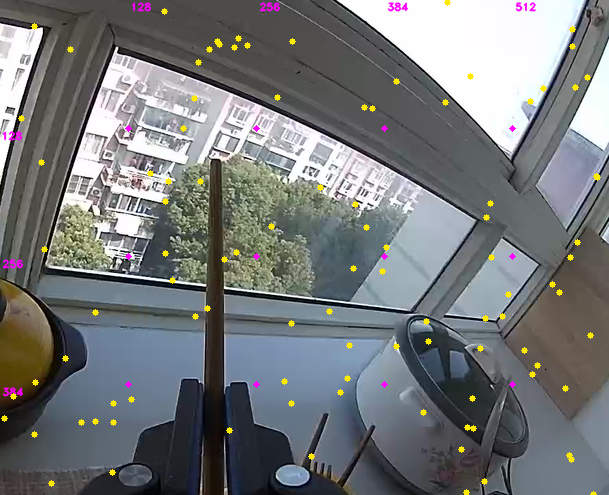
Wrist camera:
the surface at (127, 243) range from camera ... 50.0 centimetres
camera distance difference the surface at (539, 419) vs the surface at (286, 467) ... 98.1 centimetres
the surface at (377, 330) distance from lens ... 89.9 centimetres
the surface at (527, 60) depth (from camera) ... 73.2 centimetres
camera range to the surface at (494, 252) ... 112.1 centimetres
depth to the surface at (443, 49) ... 60.0 centimetres
